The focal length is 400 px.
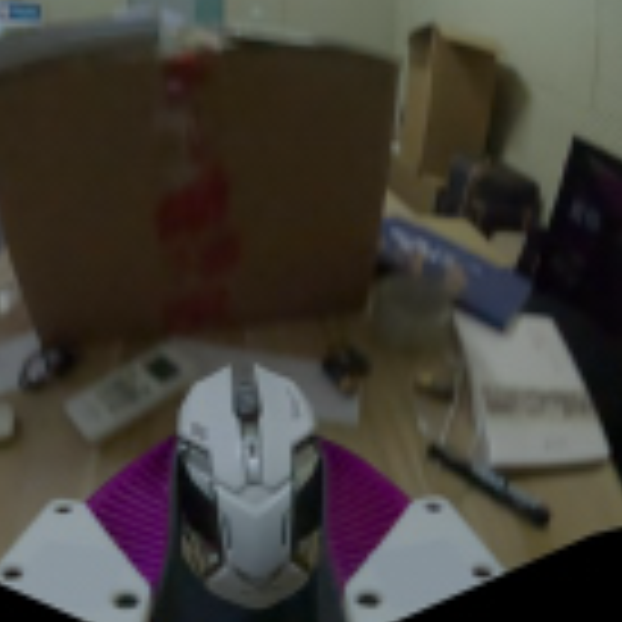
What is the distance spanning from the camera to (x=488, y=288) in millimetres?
554

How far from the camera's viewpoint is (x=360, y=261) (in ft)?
1.550

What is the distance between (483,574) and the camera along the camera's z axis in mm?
76

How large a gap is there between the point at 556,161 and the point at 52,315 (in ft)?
6.731

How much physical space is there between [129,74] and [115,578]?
0.345 metres

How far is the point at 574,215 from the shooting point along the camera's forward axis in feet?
3.885

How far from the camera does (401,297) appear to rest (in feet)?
1.509

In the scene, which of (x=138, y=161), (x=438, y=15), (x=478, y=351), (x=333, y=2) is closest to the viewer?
(x=138, y=161)

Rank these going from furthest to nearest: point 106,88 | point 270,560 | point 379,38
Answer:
point 379,38, point 106,88, point 270,560

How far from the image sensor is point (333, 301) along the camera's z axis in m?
0.495

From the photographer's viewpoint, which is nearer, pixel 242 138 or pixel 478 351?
pixel 242 138

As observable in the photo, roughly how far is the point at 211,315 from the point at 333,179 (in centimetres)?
20.3

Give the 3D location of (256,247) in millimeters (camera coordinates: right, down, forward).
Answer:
(-56, -66, 407)

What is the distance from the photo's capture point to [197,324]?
443 mm

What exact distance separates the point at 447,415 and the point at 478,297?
0.204 metres

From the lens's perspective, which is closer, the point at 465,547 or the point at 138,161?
the point at 465,547

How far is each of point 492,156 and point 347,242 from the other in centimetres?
214.2

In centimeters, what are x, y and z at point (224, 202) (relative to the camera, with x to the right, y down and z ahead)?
(-8.1, -10.4, 36.4)

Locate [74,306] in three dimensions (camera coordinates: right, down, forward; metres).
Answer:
(-0.253, -0.003, 0.375)

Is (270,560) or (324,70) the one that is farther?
(324,70)

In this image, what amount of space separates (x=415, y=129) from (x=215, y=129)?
2013mm

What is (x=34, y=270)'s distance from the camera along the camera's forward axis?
1.098 feet

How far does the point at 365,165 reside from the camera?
39.9 cm
